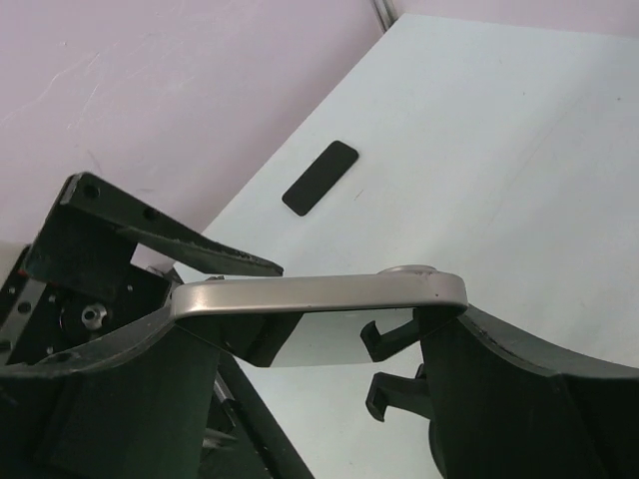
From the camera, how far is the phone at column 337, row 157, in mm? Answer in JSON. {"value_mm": 681}
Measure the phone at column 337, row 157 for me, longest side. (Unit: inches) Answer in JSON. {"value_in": 5.9}
